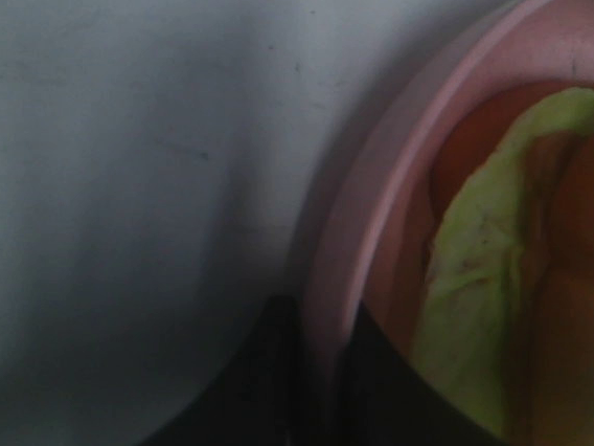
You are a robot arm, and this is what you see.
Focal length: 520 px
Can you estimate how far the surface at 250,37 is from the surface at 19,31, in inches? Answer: That's roughly 1.8 inches.
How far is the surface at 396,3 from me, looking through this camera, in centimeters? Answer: 13.6 centimeters.
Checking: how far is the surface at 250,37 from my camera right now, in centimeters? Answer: Looks like 11.5 centimeters.
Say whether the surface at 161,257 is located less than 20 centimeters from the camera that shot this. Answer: yes
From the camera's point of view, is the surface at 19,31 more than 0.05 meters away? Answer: yes
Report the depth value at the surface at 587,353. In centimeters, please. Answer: Maybe 11.4 centimeters.
